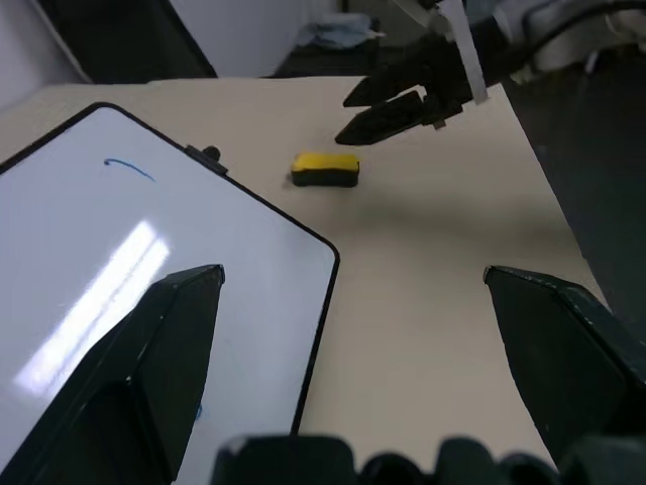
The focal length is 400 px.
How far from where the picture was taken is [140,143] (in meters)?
0.252

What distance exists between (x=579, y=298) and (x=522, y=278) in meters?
0.016

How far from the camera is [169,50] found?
84.8 centimetres

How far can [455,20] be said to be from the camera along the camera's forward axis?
0.761 ft

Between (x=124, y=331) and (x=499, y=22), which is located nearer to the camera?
(x=124, y=331)

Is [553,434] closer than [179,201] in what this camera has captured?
Yes

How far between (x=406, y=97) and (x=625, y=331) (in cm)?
26.0

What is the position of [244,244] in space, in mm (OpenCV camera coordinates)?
(-51, 0, 259)

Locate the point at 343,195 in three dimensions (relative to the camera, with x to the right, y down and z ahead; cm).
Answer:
(2.1, -4.9, 40.2)

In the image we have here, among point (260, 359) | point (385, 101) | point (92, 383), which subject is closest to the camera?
point (92, 383)

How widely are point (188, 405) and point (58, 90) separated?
0.861 m

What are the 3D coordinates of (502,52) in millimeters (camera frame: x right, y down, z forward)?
(119, -127, 261)

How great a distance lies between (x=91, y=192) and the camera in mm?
214

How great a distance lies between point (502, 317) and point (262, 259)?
0.184 metres

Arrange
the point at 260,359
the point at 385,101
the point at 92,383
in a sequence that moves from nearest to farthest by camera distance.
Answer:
1. the point at 92,383
2. the point at 260,359
3. the point at 385,101

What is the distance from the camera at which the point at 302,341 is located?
24.3 centimetres

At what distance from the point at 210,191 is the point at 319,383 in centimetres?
14.5

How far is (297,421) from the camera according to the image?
212mm

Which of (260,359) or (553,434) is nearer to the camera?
(553,434)

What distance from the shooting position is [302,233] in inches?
11.61

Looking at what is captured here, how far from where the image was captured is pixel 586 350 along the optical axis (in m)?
0.066

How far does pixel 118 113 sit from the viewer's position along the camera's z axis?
0.253m

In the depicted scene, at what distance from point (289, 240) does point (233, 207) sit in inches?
1.77
